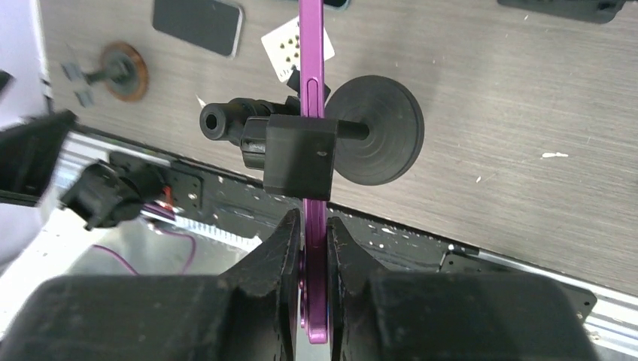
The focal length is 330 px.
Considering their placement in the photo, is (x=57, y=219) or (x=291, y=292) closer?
(x=291, y=292)

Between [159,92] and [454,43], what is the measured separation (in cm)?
44.6

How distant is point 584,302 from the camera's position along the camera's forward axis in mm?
440

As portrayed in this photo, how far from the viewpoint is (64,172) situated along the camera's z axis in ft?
2.15

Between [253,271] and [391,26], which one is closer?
[253,271]

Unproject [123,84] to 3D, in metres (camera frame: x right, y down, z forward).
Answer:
(-0.323, -0.159, 0.529)

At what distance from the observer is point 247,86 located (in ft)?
1.57

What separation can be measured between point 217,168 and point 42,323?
0.55 meters

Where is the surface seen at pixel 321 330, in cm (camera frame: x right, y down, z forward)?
(0.0, 5.3, 11.6)

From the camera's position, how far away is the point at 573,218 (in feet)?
1.36

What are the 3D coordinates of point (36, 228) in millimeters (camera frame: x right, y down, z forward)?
(-650, 107, 735)

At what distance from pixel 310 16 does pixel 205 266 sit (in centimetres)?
60.9

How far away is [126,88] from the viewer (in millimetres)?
531

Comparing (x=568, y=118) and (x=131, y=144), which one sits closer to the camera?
(x=568, y=118)

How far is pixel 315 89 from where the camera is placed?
10.7 cm

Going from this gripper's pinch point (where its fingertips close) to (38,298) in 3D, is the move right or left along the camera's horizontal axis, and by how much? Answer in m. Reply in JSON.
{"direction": "left", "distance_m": 0.026}

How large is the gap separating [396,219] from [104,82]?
0.54 meters

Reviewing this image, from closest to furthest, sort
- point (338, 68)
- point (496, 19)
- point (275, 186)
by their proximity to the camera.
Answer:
point (275, 186) < point (496, 19) < point (338, 68)

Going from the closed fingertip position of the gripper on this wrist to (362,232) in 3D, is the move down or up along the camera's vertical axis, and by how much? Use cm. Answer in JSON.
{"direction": "down", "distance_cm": 6.3}

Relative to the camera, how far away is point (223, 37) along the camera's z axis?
1.498 feet

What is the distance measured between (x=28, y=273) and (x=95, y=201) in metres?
0.12

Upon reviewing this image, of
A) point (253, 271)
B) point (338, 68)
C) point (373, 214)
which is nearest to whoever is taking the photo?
point (253, 271)

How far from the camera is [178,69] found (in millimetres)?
503

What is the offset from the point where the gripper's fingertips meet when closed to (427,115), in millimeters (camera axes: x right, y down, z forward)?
(142, -103, 272)

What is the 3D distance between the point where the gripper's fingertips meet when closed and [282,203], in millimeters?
387

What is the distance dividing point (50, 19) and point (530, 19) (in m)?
0.71

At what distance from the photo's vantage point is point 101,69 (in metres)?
0.50
